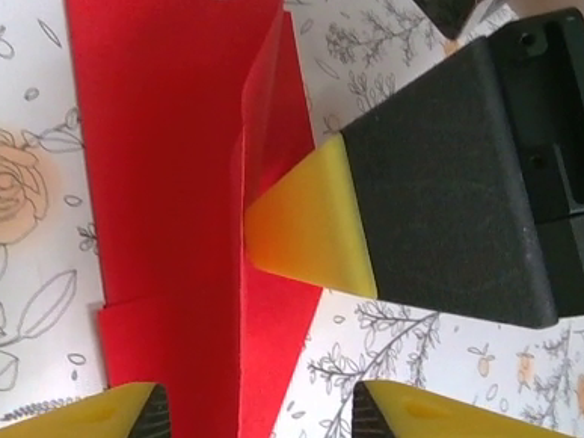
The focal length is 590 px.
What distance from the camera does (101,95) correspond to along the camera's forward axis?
0.529ft

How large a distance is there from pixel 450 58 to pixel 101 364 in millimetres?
111

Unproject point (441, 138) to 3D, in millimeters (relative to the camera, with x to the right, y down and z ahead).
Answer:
(30, -17, 122)

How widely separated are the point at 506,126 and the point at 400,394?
6.5 centimetres

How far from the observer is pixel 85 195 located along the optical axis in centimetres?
15.4

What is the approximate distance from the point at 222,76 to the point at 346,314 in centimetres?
9.6

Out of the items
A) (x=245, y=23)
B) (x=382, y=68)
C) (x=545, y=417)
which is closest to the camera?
(x=245, y=23)

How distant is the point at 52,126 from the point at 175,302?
5.8 cm

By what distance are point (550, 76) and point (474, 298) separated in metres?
0.051

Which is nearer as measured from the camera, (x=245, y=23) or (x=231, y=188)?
(x=231, y=188)

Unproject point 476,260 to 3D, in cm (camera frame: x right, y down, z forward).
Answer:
(3.7, 0.8, 12.1)

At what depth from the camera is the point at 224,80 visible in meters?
0.183

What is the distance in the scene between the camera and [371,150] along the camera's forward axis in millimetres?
125

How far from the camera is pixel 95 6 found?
0.165m

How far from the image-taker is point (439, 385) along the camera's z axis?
0.821 ft

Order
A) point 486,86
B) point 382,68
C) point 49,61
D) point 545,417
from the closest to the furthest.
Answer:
point 486,86, point 49,61, point 382,68, point 545,417

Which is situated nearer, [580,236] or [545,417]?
[580,236]

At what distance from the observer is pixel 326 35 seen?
24.0 cm

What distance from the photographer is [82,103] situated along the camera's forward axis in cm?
15.7

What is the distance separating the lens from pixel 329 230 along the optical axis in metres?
0.129

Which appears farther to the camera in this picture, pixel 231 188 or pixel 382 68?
pixel 382 68

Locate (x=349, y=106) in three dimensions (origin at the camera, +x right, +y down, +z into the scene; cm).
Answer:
(2.3, -4.6, 24.2)

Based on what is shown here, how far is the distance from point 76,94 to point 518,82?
0.112 meters
